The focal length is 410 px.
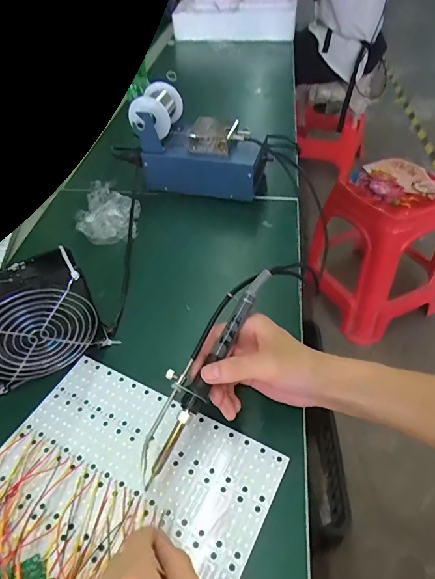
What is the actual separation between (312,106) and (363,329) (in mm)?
1053

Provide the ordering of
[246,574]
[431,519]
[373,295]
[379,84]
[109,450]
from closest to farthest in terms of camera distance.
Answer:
[246,574] < [109,450] < [431,519] < [373,295] < [379,84]

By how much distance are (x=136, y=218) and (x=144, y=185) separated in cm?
7.8

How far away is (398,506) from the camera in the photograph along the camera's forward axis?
1.055 meters

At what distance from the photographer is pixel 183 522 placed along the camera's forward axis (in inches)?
13.10

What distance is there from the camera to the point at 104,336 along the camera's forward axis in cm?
45.8

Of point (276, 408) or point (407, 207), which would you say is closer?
point (276, 408)

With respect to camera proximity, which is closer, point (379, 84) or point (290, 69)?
point (290, 69)

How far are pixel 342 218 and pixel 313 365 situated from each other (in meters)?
0.995

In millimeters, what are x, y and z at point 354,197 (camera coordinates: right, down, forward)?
(399, -268, 1201)

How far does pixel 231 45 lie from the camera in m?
1.293

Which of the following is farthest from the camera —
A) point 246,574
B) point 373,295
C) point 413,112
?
point 413,112

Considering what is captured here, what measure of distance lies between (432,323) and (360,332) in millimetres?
234

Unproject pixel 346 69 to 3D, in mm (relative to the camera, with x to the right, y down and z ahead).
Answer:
(523, -892, 1669)

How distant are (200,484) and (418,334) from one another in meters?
1.288

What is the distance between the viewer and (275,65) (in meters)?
1.152

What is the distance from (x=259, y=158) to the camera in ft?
2.155

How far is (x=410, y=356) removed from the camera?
1.480 metres

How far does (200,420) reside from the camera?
0.393 metres

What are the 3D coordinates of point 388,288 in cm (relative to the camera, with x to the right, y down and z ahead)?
(54.2, -0.3, 130.7)

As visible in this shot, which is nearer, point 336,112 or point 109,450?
point 109,450

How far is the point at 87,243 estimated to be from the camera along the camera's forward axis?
0.586 meters

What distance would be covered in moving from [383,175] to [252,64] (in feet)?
1.677
